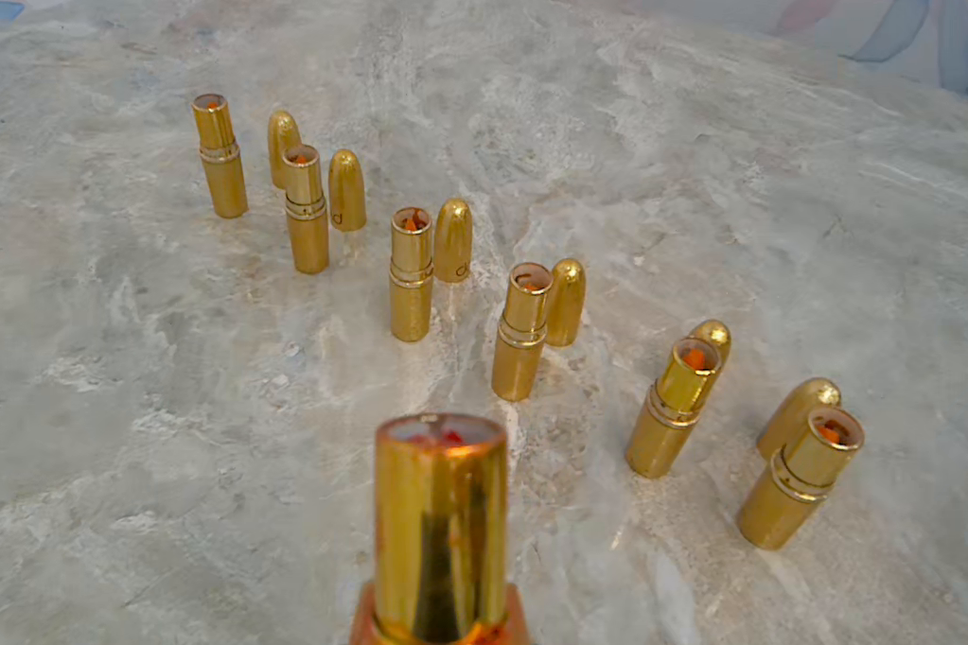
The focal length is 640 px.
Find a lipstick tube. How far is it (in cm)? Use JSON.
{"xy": [305, 201], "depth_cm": 29.5}
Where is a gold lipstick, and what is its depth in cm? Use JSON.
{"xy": [222, 166], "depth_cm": 33.0}
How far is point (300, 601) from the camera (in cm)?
21.3
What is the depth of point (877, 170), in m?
0.407
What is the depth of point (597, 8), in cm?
55.9
